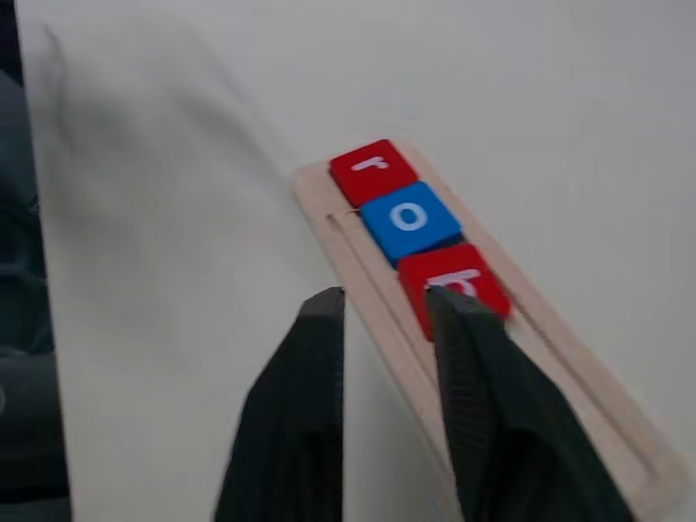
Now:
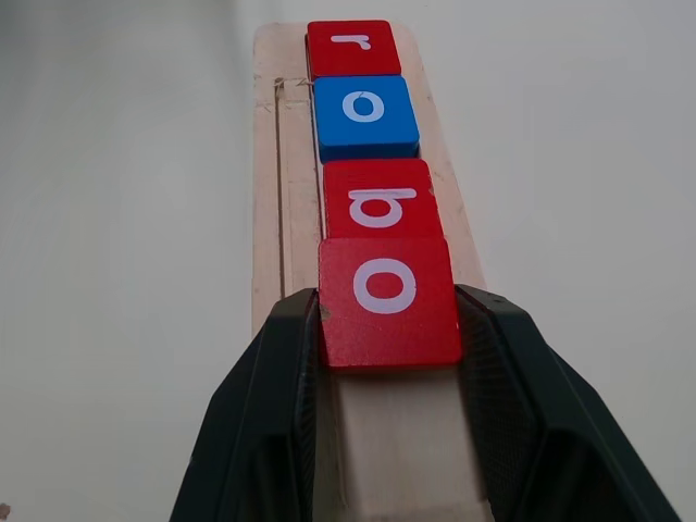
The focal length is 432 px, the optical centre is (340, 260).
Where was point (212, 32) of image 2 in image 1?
[218, 182]
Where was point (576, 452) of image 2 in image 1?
on the gripper
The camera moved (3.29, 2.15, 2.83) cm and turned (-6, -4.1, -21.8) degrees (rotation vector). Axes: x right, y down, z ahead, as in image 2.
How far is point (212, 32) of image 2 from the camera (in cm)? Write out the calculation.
Same point in image 1: (218, 182)
Lens distortion: small
Corrected for the turn = (218, 182) rotated by (6, 4.1, 21.8) degrees = (294, 102)
Parallax in x = 294 - 212 = 82 px
Pixels from centre = 294 - 340 = -46 px
Depth = (focal length * move right - pixels from centre * move ahead) / parallax = (432 * 3.29 - (-46) * 2.83) / 82 = (1421.28 - (-130.18)) / 82 = 1551.46 / 82 = 18.9 cm
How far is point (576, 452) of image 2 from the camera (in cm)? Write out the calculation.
Same point in image 1: it moves with the camera, so can't triangulate
Depth by eye ≈ 5.9 cm
